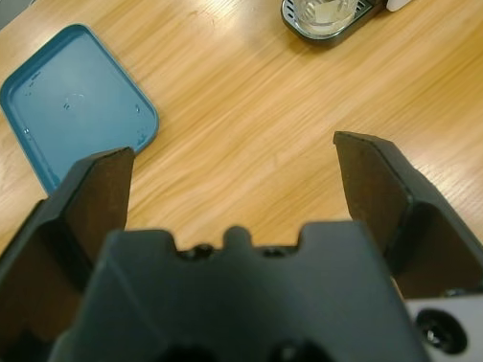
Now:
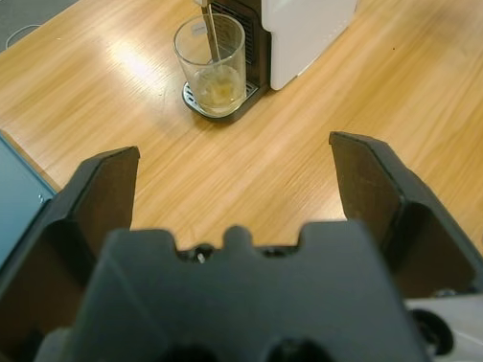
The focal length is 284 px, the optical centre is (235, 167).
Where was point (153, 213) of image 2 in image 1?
[236, 137]
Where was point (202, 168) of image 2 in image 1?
[293, 95]
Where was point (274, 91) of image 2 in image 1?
[388, 12]
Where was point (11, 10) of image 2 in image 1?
out of view
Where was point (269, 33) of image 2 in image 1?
out of view
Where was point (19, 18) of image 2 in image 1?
out of view
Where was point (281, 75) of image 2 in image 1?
out of view
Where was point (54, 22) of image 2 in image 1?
out of view
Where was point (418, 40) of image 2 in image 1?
out of view
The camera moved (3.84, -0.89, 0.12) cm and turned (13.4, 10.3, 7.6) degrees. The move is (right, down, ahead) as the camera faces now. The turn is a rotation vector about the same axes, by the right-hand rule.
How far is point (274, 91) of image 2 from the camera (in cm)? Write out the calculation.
Same point in image 1: (388, 12)
Lens distortion: small
With the camera's turn undone = (388, 12) rotated by (-13.4, -10.3, -7.6) degrees = (303, 84)
Disparity in x = 303 − 274 = 29 px
Pixels from centre = 303 − 235 = 68 px
Depth = (focal length × move right − pixels from centre × move ahead) ÷ disparity = (284 × 3.84 − 68 × 0.12) ÷ 29 = (1090.56 − 8.16) ÷ 29 = 1082.4 ÷ 29 = 37.3 cm
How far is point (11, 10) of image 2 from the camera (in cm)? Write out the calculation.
Same point in image 1: out of view, so can't triangulate
Depth by eye ≈ 182.2 cm
